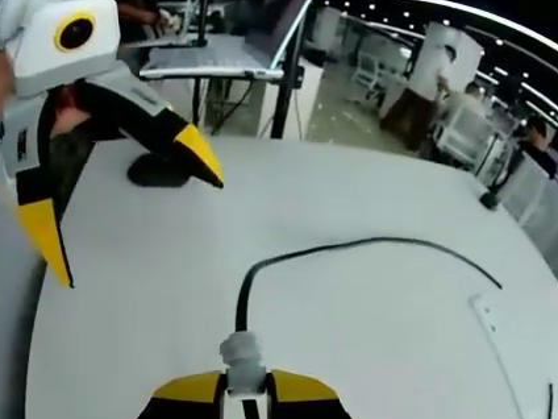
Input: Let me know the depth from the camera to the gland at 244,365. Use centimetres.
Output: 10.4
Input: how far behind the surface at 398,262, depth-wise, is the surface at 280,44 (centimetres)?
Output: 9.0
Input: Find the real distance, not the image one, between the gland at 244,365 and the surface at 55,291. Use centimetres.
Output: 24.3
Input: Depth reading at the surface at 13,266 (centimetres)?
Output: 19.3
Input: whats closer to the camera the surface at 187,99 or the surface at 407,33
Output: surface at 187,99
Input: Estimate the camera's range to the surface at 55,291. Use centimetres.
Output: 21.3
